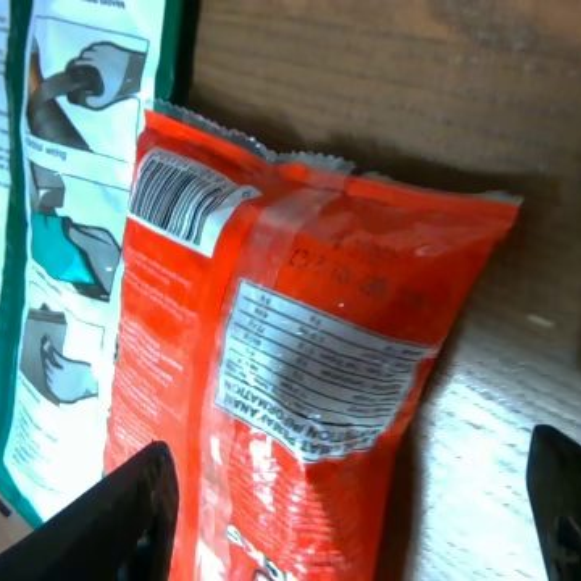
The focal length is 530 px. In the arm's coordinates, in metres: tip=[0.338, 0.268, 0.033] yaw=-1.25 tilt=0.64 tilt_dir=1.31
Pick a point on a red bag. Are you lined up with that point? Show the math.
Red bag: pixel (297, 372)
Spot straight below the gripper: (404, 433)
Error right in the picture: about -0.017 m
Error up in the picture: about 0.015 m
Picture right, in the arm's axes = (cos(yaw), sin(yaw)) = (cos(-1.25), sin(-1.25)) = (0.315, -0.949)
Picture up, in the arm's axes = (-sin(yaw), cos(yaw)) = (0.949, 0.315)
Move = error right * picture right + error up * picture up = -0.017 * (0.315, -0.949) + 0.015 * (0.949, 0.315) = (0.009, 0.021) m
New position = tip + move = (0.338, 0.268) + (0.009, 0.021) = (0.347, 0.289) m
Distance to move = sqrt(0.009^2 + 0.021^2) = 0.023 m
Lined up (within 0.02 m)? 0.023 >= 0.02, so no
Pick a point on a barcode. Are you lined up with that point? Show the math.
Barcode: pixel (175, 197)
Spot straight below the gripper: (404, 433)
Error right in the picture: about -0.058 m
Error up in the picture: about 0.053 m
Picture right, in the arm's axes = (cos(yaw), sin(yaw)) = (cos(-1.25), sin(-1.25)) = (0.315, -0.949)
Picture up, in the arm's axes = (-sin(yaw), cos(yaw)) = (0.949, 0.315)
Move = error right * picture right + error up * picture up = -0.058 * (0.315, -0.949) + 0.053 * (0.949, 0.315) = (0.032, 0.072) m
New position = tip + move = (0.338, 0.268) + (0.032, 0.072) = (0.370, 0.340) m
Distance to move = sqrt(0.032^2 + 0.072^2) = 0.079 m
Lined up (within 0.02 m)? 0.079 >= 0.02, so no
